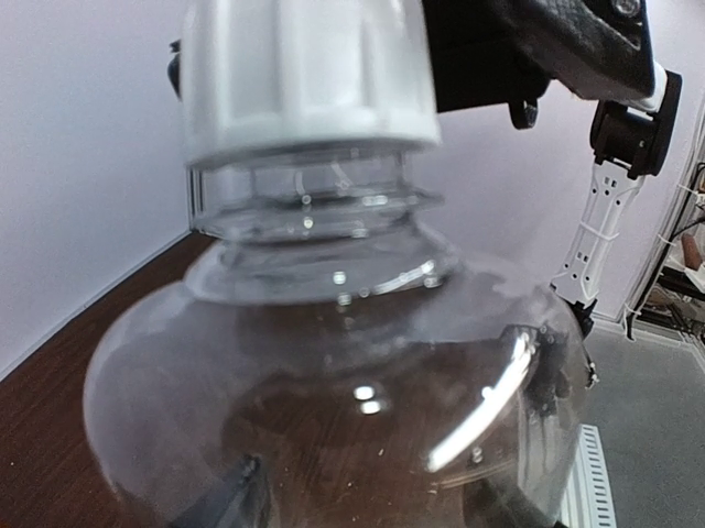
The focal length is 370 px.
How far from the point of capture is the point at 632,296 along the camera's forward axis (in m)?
0.650

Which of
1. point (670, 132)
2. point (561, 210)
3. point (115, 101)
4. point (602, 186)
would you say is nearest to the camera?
point (670, 132)

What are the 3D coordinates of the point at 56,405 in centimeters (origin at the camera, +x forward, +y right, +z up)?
(34.5, -39.3, -16.8)

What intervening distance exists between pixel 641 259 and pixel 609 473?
0.457 meters

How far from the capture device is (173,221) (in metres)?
0.752

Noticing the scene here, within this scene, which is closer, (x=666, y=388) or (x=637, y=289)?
(x=666, y=388)

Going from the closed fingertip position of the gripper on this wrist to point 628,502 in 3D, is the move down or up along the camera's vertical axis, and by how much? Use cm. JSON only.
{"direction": "down", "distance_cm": 23.7}

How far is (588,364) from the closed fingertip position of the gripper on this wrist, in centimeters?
61.1

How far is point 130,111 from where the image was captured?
21.03 inches

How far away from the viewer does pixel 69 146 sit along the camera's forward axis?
430mm

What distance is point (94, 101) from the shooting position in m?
0.448

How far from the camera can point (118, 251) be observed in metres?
0.598

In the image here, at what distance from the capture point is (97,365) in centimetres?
40.7

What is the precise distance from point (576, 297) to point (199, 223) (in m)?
0.786

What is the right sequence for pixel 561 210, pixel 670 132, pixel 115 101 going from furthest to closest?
pixel 561 210, pixel 115 101, pixel 670 132

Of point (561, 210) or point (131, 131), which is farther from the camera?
point (561, 210)

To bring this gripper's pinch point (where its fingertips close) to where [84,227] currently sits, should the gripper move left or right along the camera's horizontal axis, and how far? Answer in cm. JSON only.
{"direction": "left", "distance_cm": 47.0}

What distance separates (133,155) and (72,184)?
0.151 meters

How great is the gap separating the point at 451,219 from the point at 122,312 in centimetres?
61.2

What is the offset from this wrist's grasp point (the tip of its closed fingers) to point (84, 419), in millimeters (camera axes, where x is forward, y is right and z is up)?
(250, -341, -124)

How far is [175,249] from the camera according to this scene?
71.5 cm

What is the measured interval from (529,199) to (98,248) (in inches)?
31.32

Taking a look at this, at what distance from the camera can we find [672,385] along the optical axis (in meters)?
0.516

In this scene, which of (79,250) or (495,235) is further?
(495,235)

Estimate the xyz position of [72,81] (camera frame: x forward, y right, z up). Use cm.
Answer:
(39.1, -44.1, 29.5)

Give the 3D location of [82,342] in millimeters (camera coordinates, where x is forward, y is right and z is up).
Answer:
(447, -425, -102)

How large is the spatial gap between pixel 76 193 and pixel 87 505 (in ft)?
1.524
